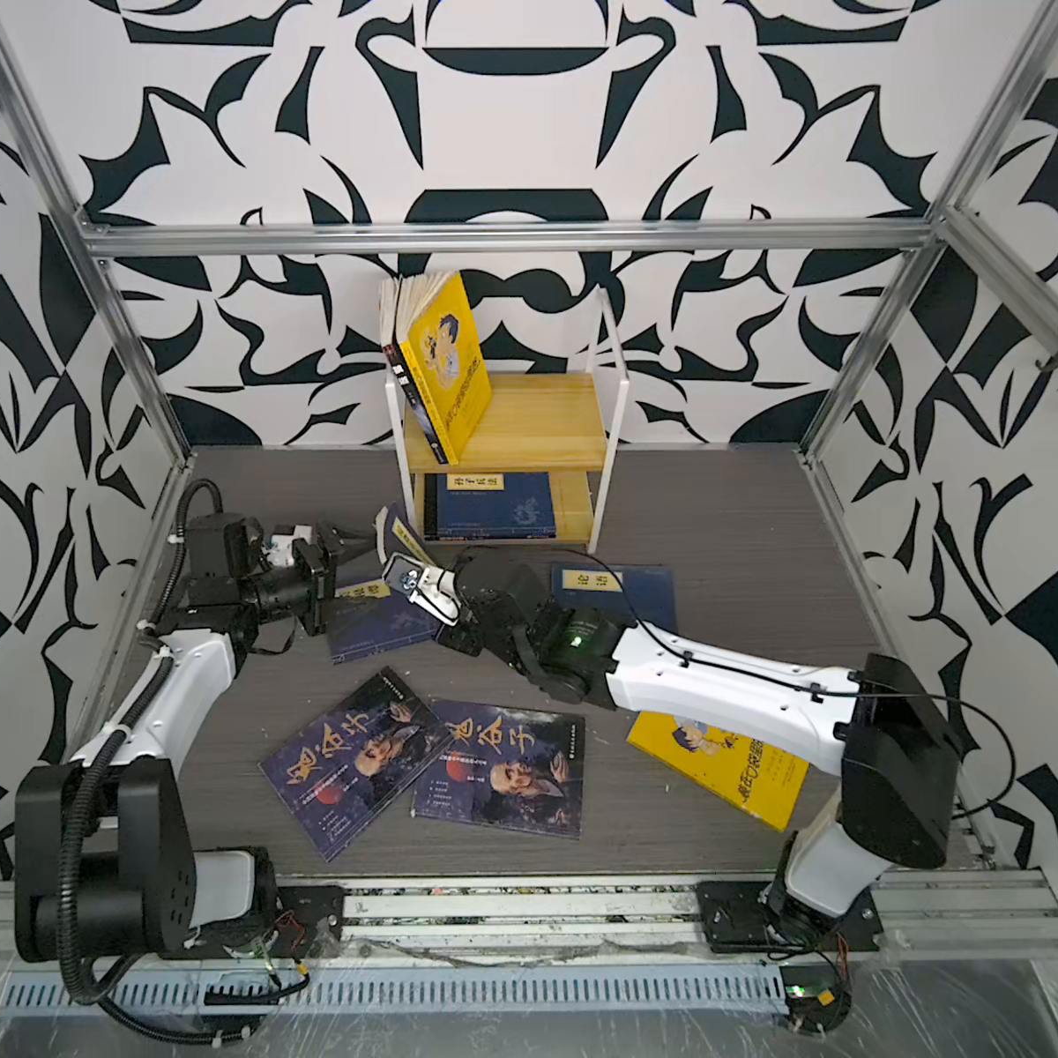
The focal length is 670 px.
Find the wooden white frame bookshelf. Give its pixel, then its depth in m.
(537, 463), 0.942 m
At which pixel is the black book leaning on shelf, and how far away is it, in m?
(395, 352), 0.784 m
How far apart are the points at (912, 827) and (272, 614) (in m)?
0.591
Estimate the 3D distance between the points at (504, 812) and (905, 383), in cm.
87.8
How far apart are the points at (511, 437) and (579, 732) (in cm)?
41.4
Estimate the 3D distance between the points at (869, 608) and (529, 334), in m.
0.708
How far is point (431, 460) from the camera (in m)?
0.927
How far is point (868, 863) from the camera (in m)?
0.540
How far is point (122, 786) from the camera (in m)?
0.427
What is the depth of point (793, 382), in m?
1.182
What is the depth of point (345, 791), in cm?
83.4
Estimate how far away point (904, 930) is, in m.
0.746
